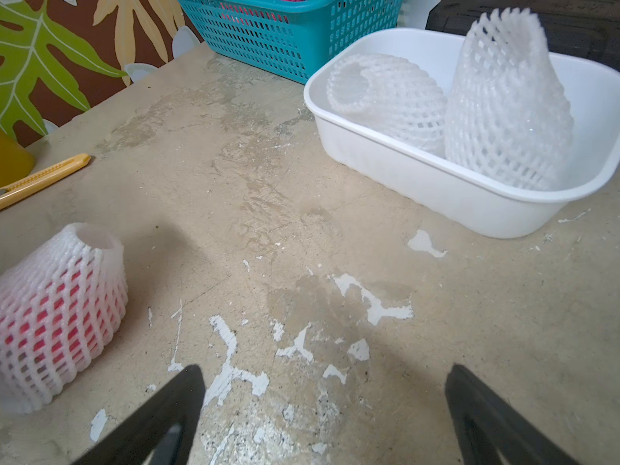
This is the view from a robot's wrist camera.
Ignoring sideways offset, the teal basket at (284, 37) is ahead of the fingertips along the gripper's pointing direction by 324 mm.
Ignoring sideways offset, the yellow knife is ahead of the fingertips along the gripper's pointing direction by 266 mm.
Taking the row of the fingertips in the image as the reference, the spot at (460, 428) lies below it.
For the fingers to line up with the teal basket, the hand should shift 51 mm to the left.
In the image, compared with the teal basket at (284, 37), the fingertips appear lower.
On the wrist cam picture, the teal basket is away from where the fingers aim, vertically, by 143 mm up.
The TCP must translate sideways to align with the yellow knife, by 360 mm to the left.
